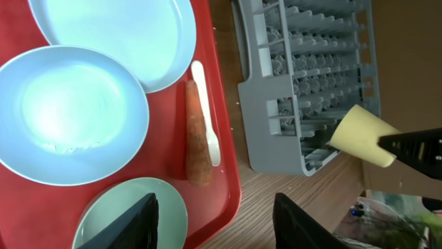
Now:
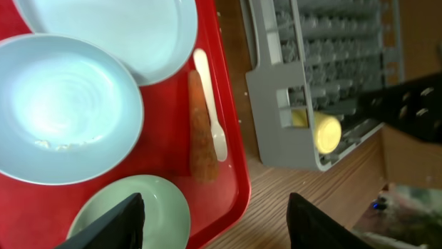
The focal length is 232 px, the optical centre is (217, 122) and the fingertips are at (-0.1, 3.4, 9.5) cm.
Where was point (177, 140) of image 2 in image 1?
[175, 146]
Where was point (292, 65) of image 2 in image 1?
[281, 78]
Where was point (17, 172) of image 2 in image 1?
[29, 172]
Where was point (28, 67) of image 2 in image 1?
[39, 75]
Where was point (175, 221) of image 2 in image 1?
[174, 222]
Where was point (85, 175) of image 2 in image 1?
[93, 177]
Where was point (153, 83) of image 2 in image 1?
[154, 91]
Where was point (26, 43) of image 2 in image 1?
[41, 54]
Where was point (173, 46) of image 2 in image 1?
[173, 58]
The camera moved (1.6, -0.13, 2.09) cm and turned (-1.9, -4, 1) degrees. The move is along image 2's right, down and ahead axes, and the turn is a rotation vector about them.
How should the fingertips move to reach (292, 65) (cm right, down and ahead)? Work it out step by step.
Same point in image 1: (281, 78)
Lens distortion: small
Corrected for the turn = (281, 78) rotated by (1.9, 4, -1) degrees = (298, 68)
Parallax in x = 298 - 292 = 6 px, too small to triangulate
Depth ~ 31.6 cm
Right of the camera ~ 10.3 cm
Down from the camera ~ -7.9 cm
Offset = (right, down, depth) - fingertips = (10.3, -7.9, 31.6) - (-0.1, 3.4, 9.5) = (10.4, -11.3, 22.1) cm
Between the fingers? no
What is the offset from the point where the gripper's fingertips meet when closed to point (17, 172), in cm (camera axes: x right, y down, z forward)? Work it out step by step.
Same point in image 1: (29, 172)
Lens distortion: small
Corrected for the turn = (29, 172) rotated by (1.9, 4, -1) degrees = (56, 165)
Parallax in x = 56 - 17 = 39 px
Pixels from centre = 56 - 217 = -161 px
Depth = (focal length * move right - pixels from centre * move ahead) / parallax = (232 * 1.6 - (-161) * 2.09) / 39 = (371.2 - (-336.49)) / 39 = 707.69 / 39 = 18.1 cm
Right of the camera ~ -15.8 cm
Down from the camera ~ 3.9 cm
Offset = (right, down, depth) - fingertips = (-15.8, 3.9, 18.1) - (-0.1, 3.4, 9.5) = (-15.7, 0.5, 8.6) cm
Between the fingers? no
